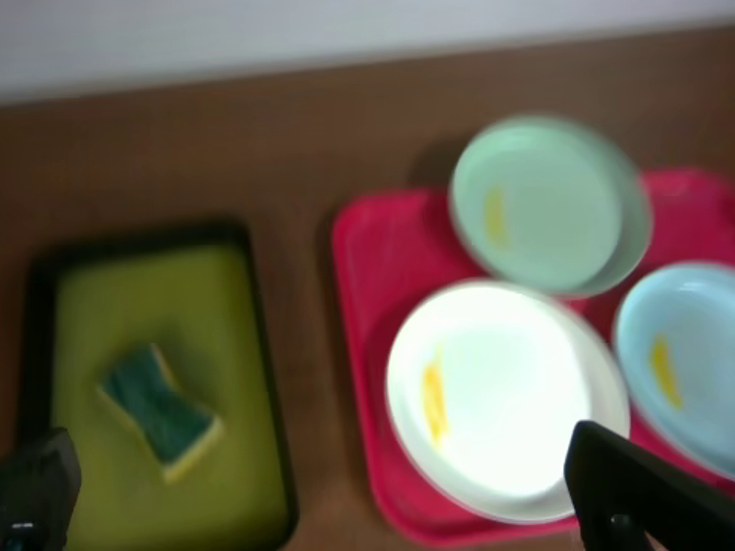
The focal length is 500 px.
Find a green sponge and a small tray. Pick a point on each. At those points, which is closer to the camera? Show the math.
Green sponge: at (176, 426), depth ≈ 36.2 cm
Small tray: at (156, 285), depth ≈ 44.5 cm
Comparison: 36.2 < 44.5
Closer: green sponge
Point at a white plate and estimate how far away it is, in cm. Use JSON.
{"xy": [530, 377], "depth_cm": 41.1}
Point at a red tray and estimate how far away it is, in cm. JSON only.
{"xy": [397, 251], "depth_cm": 47.0}
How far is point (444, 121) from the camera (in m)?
0.562
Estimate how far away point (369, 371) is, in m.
0.413
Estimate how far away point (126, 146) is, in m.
0.533
